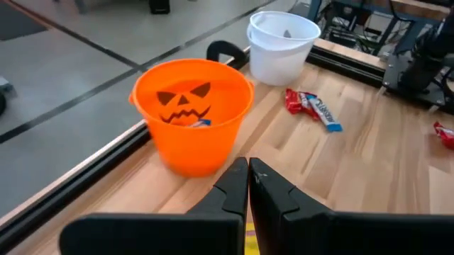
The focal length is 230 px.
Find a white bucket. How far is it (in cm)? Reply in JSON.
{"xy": [282, 30], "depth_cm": 54.3}
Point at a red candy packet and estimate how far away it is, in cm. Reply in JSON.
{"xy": [296, 102], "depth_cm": 45.6}
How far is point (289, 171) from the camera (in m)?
0.35
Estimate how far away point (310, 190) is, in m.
0.33
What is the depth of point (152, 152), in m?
0.35
